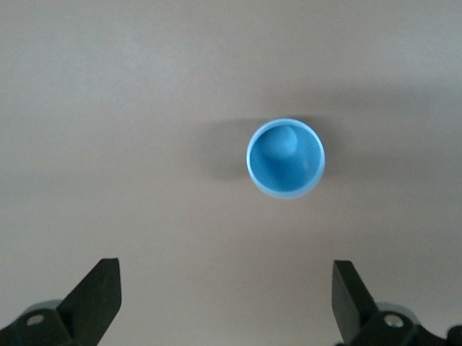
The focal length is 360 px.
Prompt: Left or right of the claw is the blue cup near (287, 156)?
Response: Right.

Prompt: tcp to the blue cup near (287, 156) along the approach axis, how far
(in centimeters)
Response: 29.4 cm.

